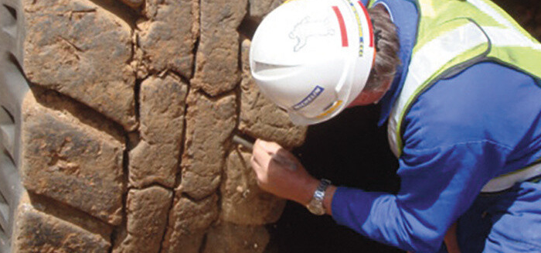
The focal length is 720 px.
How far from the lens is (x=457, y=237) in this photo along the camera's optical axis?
2121mm

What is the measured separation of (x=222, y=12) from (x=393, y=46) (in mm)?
421

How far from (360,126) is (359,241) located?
0.47m

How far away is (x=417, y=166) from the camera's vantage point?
1.66 m

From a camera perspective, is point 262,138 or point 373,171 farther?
point 373,171

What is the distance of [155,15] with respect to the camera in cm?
168

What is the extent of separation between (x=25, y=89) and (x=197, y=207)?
21.8 inches

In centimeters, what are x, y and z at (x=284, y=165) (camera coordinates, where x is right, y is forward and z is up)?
(4, 196, -11)

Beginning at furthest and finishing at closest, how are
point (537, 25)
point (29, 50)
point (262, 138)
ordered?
point (537, 25) → point (262, 138) → point (29, 50)

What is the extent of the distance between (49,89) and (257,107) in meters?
0.54

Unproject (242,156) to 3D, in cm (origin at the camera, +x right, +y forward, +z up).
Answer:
(-8, 196, -8)

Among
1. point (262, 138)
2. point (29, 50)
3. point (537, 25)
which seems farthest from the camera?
point (537, 25)

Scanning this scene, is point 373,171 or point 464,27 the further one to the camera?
point 373,171

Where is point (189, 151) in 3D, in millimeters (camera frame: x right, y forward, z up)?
(-207, 1849, -63)

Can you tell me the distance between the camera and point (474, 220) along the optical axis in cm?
207

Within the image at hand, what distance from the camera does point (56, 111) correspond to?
1.69 meters

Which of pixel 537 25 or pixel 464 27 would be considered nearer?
pixel 464 27

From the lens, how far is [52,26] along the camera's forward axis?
160 cm

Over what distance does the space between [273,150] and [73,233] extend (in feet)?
1.83

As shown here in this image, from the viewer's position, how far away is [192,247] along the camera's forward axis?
2061mm

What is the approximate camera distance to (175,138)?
5.92 ft

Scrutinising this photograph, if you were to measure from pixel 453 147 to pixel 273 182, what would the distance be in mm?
556

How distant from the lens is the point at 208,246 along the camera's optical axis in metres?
2.11
